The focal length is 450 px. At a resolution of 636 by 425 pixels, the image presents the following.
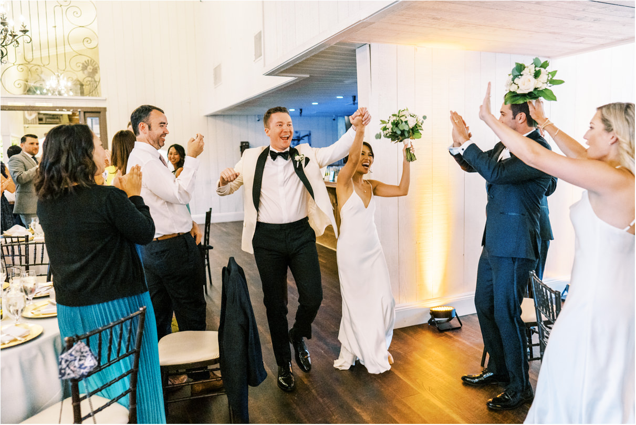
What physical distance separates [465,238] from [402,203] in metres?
0.83

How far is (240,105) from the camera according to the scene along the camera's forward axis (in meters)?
9.38

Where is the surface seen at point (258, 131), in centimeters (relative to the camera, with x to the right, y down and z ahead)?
(-162, -220, 1238)

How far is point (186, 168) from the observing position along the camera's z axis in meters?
3.01

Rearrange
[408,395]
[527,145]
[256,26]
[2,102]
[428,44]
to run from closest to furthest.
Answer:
[527,145] → [408,395] → [428,44] → [256,26] → [2,102]

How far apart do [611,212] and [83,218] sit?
2.28 meters

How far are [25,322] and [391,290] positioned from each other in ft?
8.81

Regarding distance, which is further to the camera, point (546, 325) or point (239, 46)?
point (239, 46)

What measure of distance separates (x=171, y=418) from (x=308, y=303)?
1.17 meters

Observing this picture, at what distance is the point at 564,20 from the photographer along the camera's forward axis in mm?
3305

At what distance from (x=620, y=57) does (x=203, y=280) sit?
15.5 feet

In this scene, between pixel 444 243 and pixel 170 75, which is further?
pixel 170 75

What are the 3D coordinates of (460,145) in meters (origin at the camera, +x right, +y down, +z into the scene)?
(0.94, -0.44, 3.00)

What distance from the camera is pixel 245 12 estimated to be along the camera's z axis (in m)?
7.73

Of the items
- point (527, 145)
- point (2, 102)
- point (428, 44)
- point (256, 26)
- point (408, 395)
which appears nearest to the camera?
point (527, 145)

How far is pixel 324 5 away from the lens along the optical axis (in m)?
3.80

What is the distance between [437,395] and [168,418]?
68.7 inches

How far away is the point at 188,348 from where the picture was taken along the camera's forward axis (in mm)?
2652

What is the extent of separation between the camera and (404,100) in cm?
417

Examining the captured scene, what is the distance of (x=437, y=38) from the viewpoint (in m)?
3.83

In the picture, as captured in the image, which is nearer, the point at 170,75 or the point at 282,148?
the point at 282,148

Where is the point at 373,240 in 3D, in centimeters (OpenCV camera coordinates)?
(43, 21, 350)

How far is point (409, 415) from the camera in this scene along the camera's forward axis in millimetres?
2779
